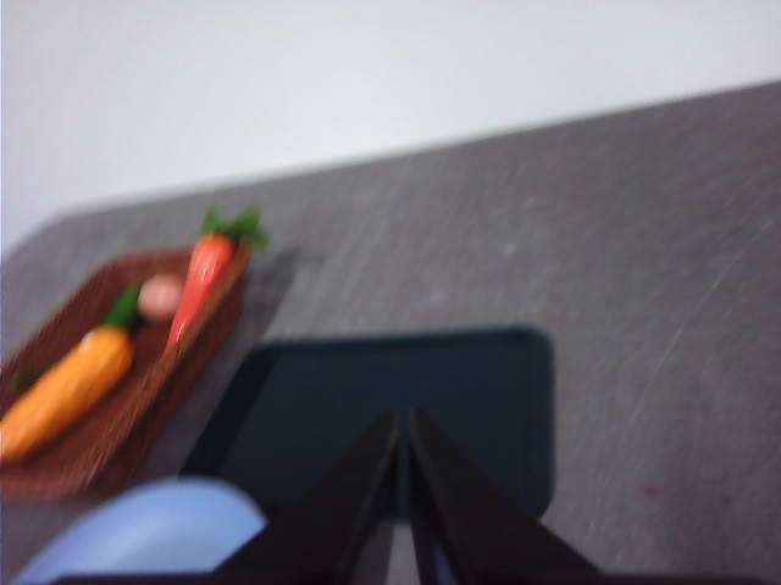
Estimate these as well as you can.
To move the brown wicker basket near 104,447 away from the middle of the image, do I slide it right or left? left
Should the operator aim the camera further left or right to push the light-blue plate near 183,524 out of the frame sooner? right
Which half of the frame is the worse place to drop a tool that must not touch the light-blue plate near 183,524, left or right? left
